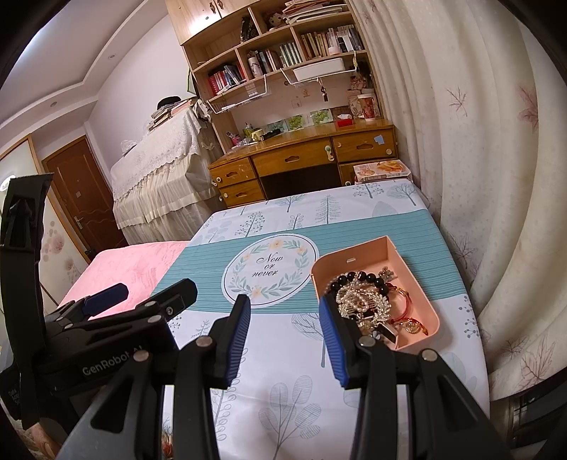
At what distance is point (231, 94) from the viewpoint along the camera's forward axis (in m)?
1.283

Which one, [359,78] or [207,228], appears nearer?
[207,228]

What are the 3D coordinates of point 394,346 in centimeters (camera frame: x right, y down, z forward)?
(12.9, 12.1, 20.9)

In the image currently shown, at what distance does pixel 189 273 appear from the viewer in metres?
0.496

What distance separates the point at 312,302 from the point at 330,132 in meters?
1.019

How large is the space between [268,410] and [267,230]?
40.7cm

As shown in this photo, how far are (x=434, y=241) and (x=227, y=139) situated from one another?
5.223 feet

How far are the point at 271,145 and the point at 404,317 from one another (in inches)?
46.07

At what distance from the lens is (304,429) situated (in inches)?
6.75

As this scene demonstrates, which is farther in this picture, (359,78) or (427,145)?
(359,78)

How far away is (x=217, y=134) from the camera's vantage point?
141.5cm

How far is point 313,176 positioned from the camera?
123.0 cm

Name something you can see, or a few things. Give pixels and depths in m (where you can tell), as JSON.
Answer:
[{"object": "pink blanket", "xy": [135, 269], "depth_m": 0.923}, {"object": "pink tray", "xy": [431, 315], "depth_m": 0.196}, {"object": "curtain", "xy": [496, 177]}, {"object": "red bangle", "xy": [408, 302]}]

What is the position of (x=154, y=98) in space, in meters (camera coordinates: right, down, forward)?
(-1.280, -1.434, 1.488)

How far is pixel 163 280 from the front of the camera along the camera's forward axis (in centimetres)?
51.4

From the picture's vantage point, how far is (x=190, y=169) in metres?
1.352

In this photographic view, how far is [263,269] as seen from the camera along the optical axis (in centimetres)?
41.7

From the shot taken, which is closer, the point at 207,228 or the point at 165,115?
the point at 207,228
